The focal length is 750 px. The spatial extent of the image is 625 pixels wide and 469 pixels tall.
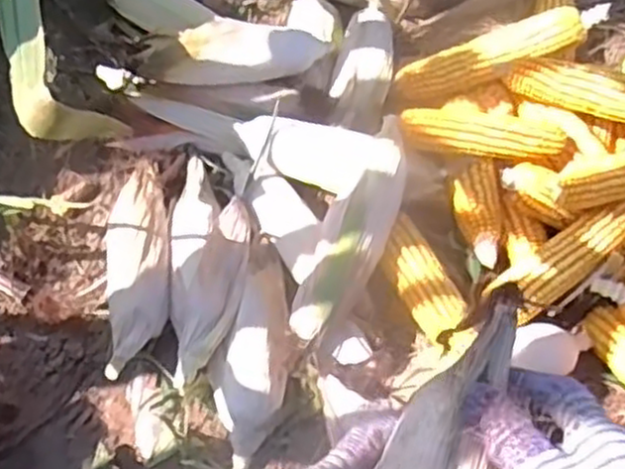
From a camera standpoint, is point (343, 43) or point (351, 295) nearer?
point (351, 295)

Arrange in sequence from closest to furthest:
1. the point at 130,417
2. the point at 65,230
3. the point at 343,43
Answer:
the point at 130,417, the point at 65,230, the point at 343,43

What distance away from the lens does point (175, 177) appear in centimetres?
80.7

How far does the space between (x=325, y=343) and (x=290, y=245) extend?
11.3cm

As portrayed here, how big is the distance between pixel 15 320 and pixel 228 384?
0.24 meters

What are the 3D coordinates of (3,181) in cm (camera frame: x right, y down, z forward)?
(-34.4, -5.8, 80.2)

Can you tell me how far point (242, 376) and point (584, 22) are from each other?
51.9 centimetres

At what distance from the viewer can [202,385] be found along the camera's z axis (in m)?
0.73

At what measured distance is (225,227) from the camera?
0.76 metres

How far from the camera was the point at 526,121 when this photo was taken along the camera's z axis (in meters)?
0.83

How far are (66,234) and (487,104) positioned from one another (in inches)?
19.03

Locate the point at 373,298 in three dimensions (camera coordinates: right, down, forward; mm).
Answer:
(61, 65, 780)

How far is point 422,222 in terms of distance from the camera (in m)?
0.81

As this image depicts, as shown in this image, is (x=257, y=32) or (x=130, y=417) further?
(x=257, y=32)

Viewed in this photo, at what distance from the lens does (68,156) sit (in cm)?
83.1

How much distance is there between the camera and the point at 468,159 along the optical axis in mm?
795

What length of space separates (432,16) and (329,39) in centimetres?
14.8

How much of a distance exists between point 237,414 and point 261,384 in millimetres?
36

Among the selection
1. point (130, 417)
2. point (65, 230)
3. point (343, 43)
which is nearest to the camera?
point (130, 417)

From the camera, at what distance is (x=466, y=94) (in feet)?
2.77

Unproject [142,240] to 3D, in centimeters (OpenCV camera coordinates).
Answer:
(-17.1, 0.6, 73.5)

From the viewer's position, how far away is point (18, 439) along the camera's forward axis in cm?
68.9

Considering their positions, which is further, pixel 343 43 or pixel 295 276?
pixel 343 43
